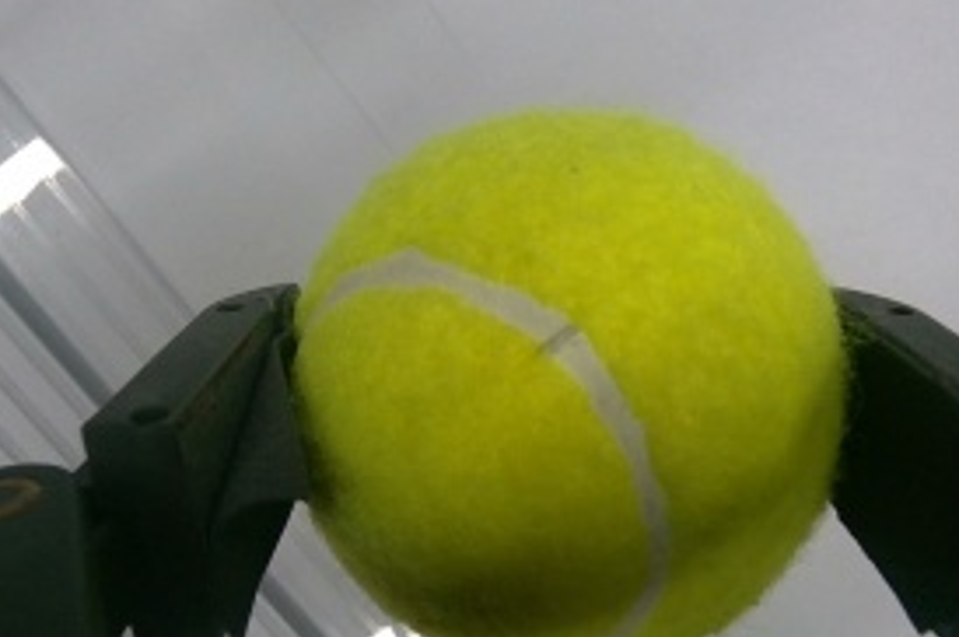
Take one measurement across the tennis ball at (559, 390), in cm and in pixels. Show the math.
Real size ~ 5.4 cm
Edge pixels: (295, 390), (841, 390)
Size in the image = 841 - 295 = 546 px
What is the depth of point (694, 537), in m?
0.066
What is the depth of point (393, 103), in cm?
19.0
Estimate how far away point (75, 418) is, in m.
0.193
